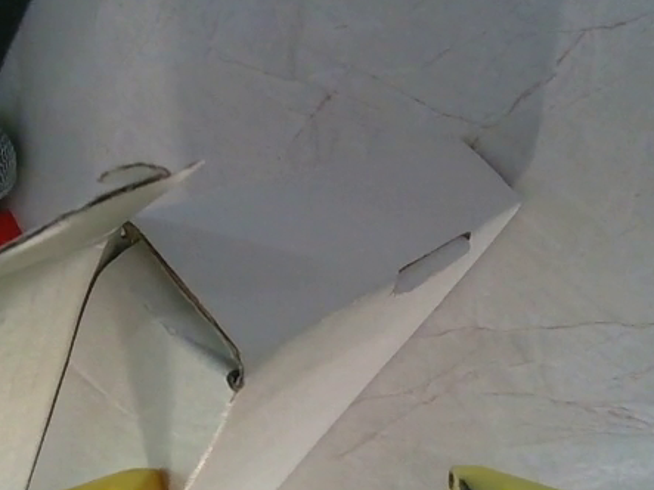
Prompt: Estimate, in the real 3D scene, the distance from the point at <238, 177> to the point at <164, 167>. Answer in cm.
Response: My estimate is 4.3 centimetres.

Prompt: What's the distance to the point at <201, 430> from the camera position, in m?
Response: The depth is 0.087 metres.

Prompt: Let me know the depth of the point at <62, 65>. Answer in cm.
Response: It's 28.2 centimetres away.

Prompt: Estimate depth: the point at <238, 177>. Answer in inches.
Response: Close to 9.4 inches.

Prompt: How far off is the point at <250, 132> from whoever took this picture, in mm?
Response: Estimated at 229 millimetres.

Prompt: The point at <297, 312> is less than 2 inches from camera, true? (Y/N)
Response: N.

